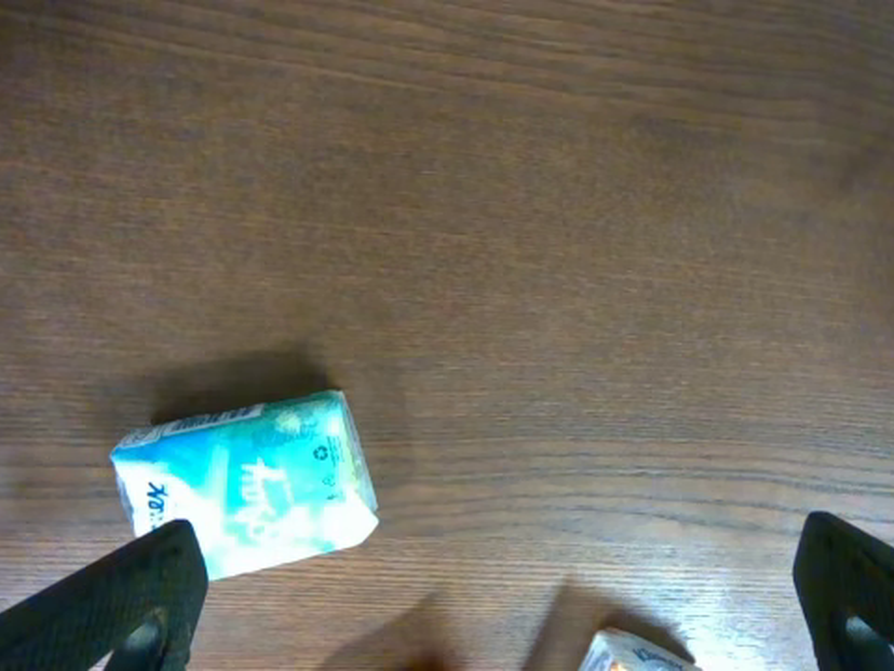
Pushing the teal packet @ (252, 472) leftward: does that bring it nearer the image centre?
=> no
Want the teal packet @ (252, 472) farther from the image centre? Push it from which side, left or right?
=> right
